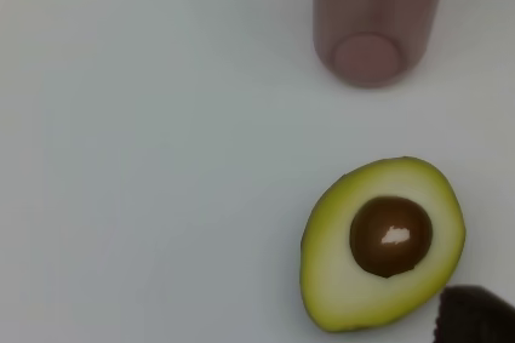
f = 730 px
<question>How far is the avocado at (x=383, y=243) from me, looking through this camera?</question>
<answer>28.9 centimeters</answer>
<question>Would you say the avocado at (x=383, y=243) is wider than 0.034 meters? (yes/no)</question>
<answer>yes</answer>
